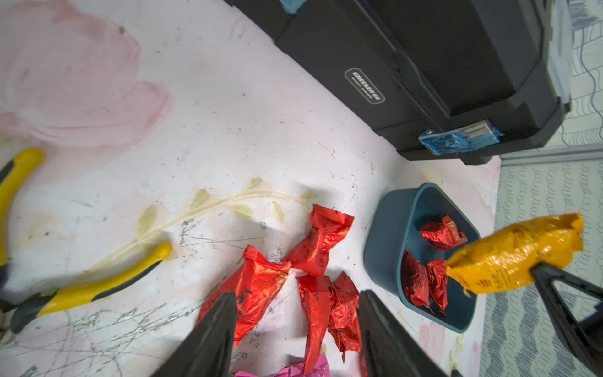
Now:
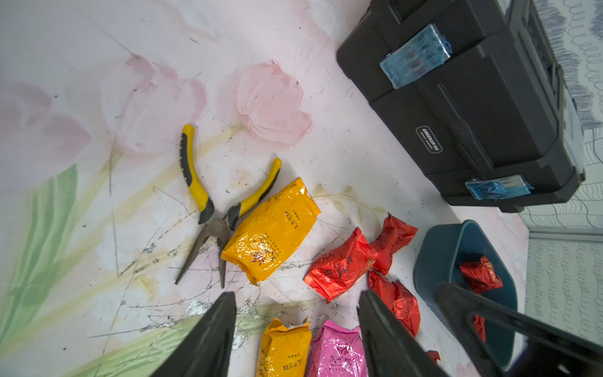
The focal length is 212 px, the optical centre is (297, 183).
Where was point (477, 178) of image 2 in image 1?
[433, 130]
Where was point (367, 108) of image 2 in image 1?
[272, 50]
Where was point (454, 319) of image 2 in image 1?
moved
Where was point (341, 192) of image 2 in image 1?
[244, 191]
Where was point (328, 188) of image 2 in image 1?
[219, 192]
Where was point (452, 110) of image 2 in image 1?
[382, 38]
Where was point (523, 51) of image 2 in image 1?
out of view
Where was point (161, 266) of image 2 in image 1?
out of view
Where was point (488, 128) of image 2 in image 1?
[440, 59]
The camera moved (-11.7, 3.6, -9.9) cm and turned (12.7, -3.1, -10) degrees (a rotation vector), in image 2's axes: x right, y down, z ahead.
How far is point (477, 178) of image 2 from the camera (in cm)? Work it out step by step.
Same point in image 1: (433, 130)
Lens distortion: small
Corrected for the turn = (433, 130) rotated by (-12.7, 3.1, 10) degrees = (450, 202)
Parallax in x = 450 - 477 = -27 px
Pixels from centre = 450 - 297 = 153 px
Depth = (focal length * move right - pixels from centre * move ahead) / parallax = (212 * (-11.7) - 153 * (-9.9)) / (-27) = (-2480.4 - (-1514.7)) / (-27) = -965.7 / (-27) = 35.8 cm
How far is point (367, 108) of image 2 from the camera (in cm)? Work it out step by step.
Same point in image 1: (272, 50)
Lens distortion: small, but non-square pixels can throw off triangulation
Depth: about 37.5 cm
